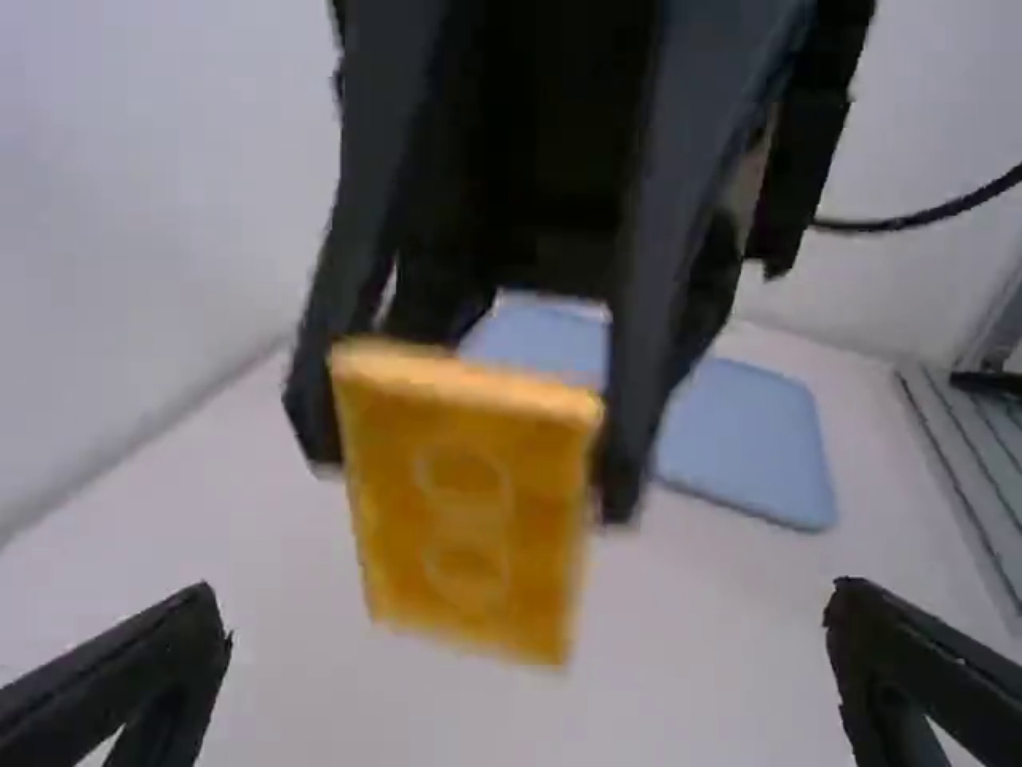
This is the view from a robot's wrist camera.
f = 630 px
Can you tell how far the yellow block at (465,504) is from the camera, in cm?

7.7 centimeters

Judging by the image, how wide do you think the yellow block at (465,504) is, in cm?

3.1 centimeters

